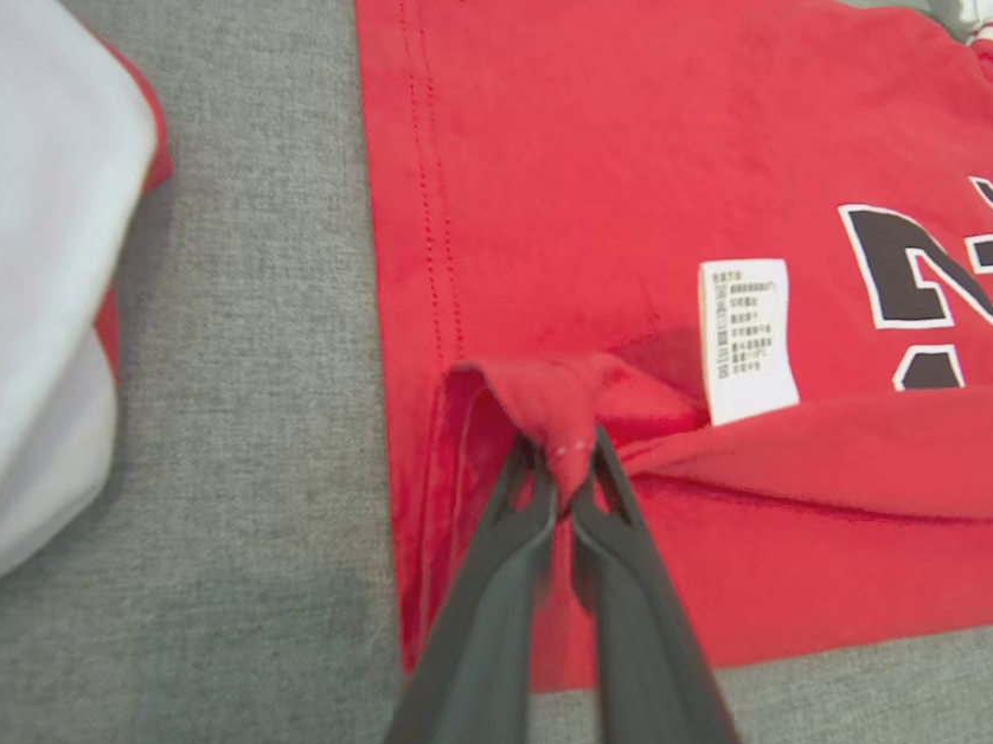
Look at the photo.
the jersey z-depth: 159 millimetres
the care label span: 33 millimetres
